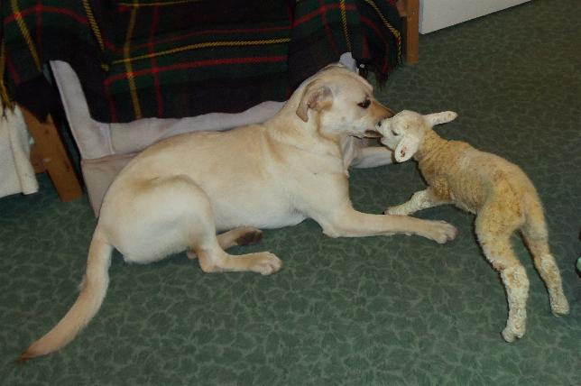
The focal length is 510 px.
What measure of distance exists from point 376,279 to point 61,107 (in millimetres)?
1820

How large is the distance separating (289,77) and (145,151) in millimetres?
757

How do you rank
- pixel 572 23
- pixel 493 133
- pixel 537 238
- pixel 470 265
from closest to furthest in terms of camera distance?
pixel 537 238, pixel 470 265, pixel 493 133, pixel 572 23

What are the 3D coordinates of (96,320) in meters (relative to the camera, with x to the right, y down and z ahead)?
(-0.87, 0.57, 2.30)

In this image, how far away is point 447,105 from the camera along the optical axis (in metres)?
3.19

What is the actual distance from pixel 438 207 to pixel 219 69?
1272 mm

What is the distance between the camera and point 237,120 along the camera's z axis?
259 centimetres

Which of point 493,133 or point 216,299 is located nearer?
point 216,299

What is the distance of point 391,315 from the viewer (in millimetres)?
2166

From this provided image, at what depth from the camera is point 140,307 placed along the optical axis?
234cm

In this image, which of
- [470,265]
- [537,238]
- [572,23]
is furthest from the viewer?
[572,23]

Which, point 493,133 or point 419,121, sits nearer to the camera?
point 419,121

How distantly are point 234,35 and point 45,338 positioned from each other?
5.08 feet

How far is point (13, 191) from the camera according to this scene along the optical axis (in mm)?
2734

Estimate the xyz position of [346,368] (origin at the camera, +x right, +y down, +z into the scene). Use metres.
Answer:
(0.22, 0.69, 2.01)

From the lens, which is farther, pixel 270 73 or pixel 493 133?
pixel 493 133

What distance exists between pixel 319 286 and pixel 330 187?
17.8 inches

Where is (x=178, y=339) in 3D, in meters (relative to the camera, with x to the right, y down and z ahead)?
(-0.48, 0.63, 2.19)

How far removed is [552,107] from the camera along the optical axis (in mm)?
3066

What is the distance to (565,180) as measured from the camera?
261 cm

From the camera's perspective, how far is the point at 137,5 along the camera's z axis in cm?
280

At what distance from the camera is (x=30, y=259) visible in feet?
8.58

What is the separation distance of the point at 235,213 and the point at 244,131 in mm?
385
